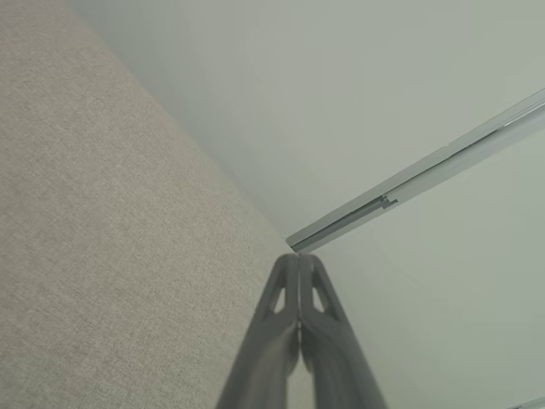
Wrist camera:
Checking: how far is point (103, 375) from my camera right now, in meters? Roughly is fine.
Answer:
Around 0.19 meters.
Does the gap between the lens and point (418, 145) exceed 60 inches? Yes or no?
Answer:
No.
